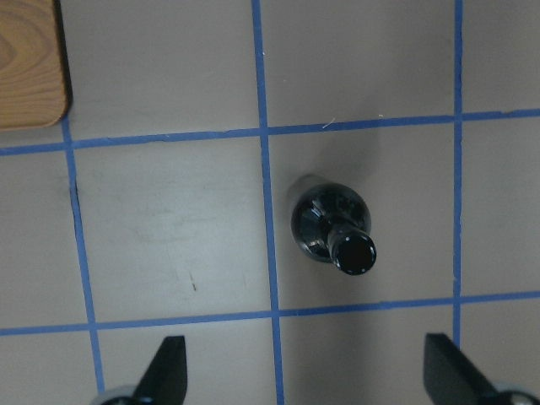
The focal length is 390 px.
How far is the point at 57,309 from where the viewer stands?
1.665ft

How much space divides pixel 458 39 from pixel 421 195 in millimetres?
193

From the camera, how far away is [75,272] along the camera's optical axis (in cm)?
50.1

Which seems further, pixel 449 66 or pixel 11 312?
pixel 11 312

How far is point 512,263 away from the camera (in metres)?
0.509

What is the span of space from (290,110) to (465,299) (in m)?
0.336

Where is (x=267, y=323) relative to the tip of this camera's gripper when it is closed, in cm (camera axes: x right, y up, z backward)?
(-2.1, -10.2, -35.5)

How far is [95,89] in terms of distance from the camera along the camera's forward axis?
1.542ft

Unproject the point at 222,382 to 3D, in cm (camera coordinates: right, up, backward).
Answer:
(-6.9, -24.4, -52.6)

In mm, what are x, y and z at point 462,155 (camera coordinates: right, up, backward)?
(236, 58, -488)

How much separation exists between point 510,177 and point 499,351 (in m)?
0.236

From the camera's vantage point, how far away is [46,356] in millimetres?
516

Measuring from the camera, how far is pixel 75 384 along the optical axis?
0.523 m

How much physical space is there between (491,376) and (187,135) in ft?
1.698

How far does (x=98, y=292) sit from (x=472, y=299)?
1.610 feet

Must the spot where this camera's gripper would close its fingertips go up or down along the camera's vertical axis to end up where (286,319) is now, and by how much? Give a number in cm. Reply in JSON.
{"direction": "down", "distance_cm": 9.7}

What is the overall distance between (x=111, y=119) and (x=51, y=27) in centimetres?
12.4

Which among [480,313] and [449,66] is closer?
[449,66]

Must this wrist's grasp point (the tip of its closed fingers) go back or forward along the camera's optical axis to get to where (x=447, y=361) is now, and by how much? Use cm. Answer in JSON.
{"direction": "back", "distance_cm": 3.4}

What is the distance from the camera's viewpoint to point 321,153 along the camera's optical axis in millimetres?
485

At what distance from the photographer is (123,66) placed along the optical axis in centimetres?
46.7

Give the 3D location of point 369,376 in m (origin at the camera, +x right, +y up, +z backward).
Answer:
(0.129, -0.237, -0.528)

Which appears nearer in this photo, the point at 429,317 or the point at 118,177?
the point at 118,177

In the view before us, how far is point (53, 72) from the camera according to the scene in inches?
18.23

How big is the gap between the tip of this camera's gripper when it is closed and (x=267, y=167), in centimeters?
34.2
